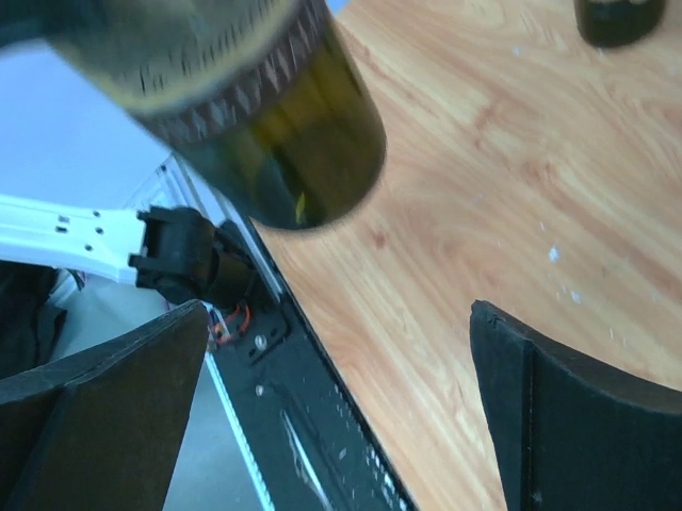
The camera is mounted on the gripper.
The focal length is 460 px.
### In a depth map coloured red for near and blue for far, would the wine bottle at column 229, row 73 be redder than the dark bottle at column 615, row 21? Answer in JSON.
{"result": "yes"}

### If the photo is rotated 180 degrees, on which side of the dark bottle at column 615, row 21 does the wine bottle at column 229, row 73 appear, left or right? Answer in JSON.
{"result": "right"}

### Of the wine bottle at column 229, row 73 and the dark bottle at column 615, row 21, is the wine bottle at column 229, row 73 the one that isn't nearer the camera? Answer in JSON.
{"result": "no"}

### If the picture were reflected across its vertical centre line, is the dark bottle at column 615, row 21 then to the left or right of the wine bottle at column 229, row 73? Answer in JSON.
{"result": "left"}

